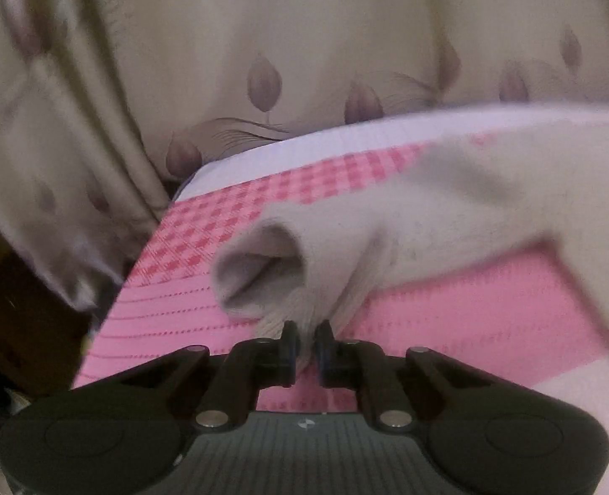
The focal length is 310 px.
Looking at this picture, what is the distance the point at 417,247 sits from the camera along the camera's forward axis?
0.562 ft

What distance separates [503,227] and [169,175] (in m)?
0.461

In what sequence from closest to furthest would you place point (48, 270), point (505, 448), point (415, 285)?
point (505, 448) → point (415, 285) → point (48, 270)

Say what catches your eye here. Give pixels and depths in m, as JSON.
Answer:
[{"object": "pink checked bed sheet", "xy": [225, 221], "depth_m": 0.286}]

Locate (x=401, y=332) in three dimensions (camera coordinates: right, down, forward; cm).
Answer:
(4.6, 4.0, 13.8)

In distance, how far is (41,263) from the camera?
564mm

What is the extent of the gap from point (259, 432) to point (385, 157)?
0.282 m

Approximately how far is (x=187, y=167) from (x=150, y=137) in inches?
3.12

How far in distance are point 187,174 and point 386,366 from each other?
464 millimetres

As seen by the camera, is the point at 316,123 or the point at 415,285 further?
the point at 316,123

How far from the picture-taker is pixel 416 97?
14.45 inches

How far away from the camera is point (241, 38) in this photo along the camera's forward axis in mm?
339

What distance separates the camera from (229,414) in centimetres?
6.1

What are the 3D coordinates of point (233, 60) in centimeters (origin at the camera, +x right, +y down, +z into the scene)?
(-9.6, -25.5, 36.1)

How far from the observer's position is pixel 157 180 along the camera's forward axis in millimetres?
454

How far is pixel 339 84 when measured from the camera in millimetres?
376

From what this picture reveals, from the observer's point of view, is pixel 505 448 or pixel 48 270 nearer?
pixel 505 448

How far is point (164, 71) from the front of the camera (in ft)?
1.137
